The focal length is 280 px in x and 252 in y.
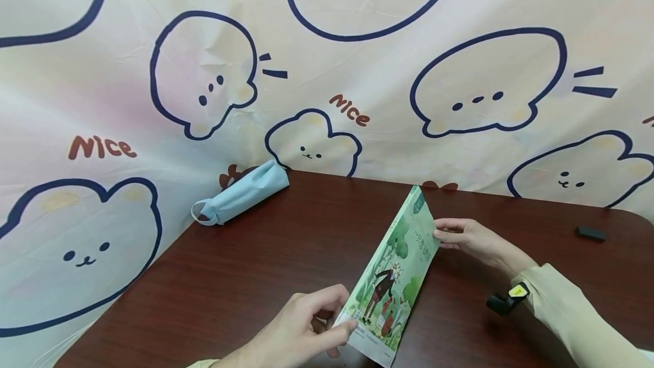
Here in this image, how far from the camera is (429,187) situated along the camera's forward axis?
2.336 feet

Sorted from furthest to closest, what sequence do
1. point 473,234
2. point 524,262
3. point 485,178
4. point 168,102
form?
point 485,178
point 168,102
point 473,234
point 524,262

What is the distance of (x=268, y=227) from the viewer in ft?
2.074

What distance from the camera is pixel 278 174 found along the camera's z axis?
705mm

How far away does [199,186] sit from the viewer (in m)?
0.645

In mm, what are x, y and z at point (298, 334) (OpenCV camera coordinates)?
(-28, 167, 286)

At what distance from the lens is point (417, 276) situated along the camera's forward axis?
0.437 m

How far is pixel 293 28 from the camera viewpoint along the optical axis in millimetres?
516

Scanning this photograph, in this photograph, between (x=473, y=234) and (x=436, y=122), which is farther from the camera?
(x=436, y=122)

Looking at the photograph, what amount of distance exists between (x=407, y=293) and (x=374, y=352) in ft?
0.332

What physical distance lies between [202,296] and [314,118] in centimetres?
45.9

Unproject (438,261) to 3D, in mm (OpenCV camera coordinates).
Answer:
(216, 166, 527)

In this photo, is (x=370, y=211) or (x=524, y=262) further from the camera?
(x=370, y=211)

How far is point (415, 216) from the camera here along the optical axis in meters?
0.407

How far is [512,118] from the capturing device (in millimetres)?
554

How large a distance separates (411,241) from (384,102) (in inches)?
13.10

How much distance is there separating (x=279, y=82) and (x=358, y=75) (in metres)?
0.179

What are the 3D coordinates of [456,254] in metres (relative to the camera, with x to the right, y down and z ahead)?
(0.251, 0.152, 0.530)

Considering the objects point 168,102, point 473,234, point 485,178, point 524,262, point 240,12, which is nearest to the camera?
point 524,262

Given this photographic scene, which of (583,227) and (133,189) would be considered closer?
(133,189)

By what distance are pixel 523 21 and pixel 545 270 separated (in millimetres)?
436

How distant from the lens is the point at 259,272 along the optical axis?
53.5 centimetres

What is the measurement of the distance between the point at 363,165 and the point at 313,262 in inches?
12.21
